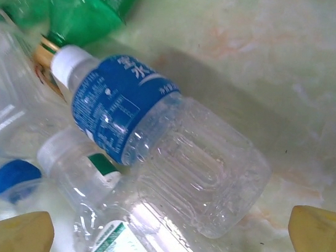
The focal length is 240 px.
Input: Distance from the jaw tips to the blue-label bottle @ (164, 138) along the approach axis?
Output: 5.6cm
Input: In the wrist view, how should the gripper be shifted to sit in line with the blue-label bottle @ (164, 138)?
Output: 0.3cm left, then 0.7cm up
